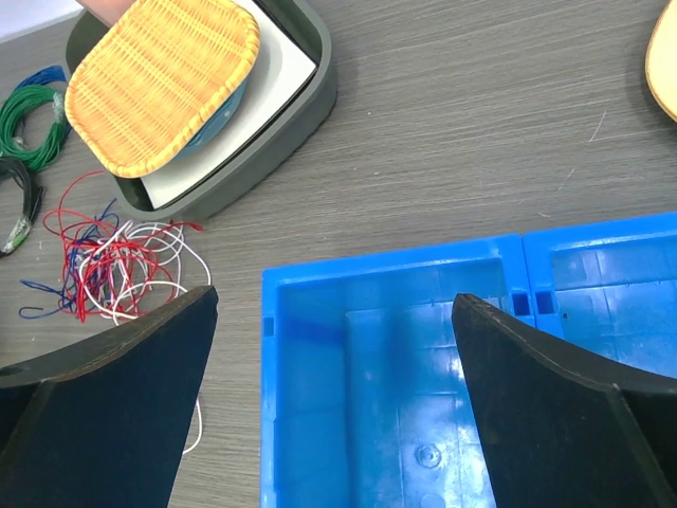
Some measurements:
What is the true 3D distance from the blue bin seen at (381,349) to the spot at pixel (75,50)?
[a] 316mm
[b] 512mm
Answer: b
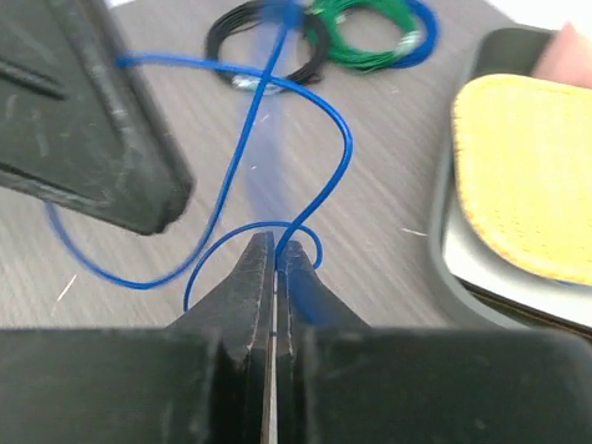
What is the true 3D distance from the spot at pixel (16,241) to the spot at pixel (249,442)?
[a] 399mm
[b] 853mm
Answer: a
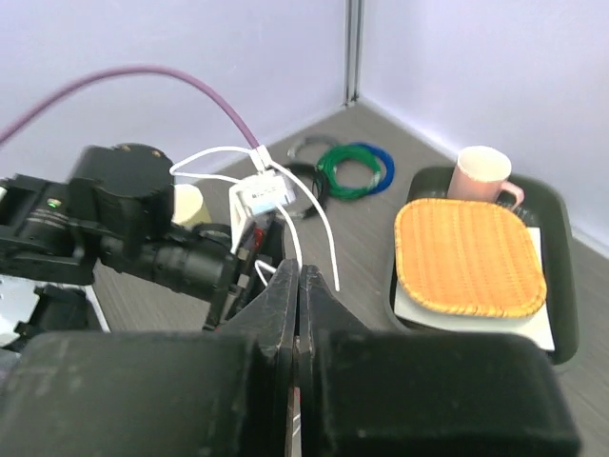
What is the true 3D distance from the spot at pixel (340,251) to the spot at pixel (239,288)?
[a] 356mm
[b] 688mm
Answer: a
